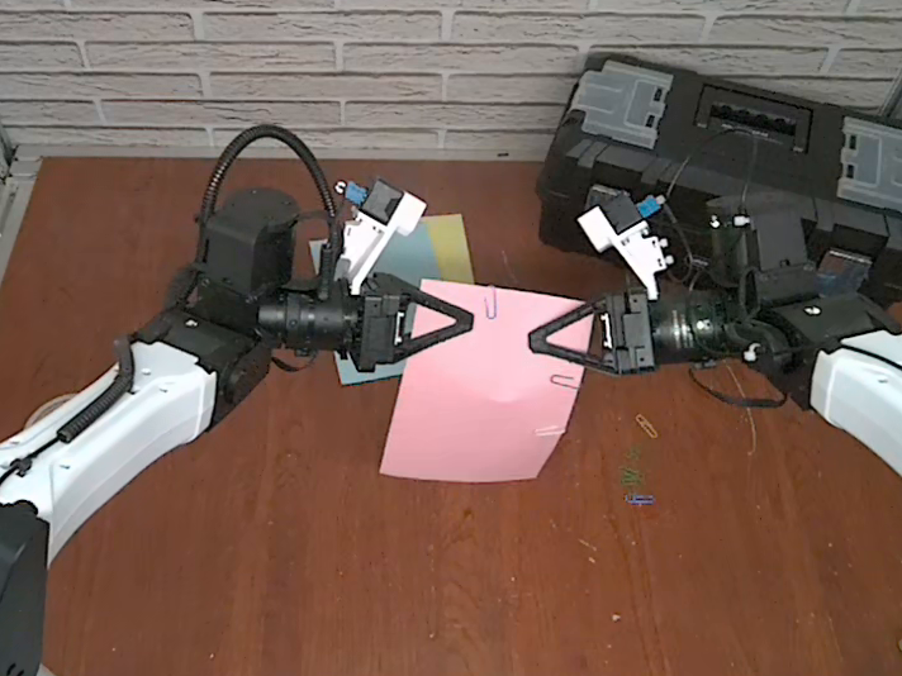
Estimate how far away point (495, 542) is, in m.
0.897
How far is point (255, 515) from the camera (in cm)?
91.2
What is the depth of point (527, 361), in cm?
76.8
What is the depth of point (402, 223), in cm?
71.7
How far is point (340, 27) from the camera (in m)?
1.121
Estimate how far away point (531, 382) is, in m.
0.768
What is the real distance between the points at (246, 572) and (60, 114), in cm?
67.4
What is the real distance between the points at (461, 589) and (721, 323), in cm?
36.7
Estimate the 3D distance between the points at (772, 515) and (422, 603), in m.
0.364
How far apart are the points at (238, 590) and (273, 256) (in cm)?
38.2
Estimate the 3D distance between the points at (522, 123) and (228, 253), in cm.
67.5
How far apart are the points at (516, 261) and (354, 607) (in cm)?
46.0
